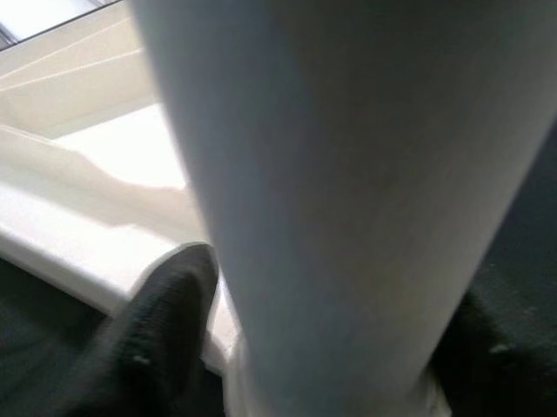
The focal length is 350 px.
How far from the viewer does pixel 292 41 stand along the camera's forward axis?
4.2cm

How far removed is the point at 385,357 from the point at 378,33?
0.162 ft

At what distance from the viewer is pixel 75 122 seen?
0.294 m

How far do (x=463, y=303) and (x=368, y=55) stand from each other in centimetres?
4.5

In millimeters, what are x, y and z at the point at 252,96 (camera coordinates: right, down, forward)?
(-3, -14, 47)

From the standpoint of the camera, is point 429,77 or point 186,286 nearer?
point 429,77

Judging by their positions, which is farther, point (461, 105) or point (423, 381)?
point (423, 381)

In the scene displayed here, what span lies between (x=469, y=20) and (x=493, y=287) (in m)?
0.046

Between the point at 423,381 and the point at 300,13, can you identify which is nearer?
the point at 300,13

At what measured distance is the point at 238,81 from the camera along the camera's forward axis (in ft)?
0.154

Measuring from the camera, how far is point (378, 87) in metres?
0.043

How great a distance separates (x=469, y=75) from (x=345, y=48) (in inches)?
0.60

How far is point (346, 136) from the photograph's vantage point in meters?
0.046

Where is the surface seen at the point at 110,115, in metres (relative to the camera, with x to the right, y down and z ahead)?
(-0.144, -0.076, 0.302)

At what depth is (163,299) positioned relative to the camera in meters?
0.067

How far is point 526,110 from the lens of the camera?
4.6 centimetres

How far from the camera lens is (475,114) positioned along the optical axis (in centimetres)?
4.4

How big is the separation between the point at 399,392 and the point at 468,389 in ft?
0.039

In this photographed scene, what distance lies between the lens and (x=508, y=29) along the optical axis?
0.129 feet

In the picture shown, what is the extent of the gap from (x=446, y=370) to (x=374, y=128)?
49mm

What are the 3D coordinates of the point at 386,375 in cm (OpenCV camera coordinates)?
(1.9, 3.0, 6.2)
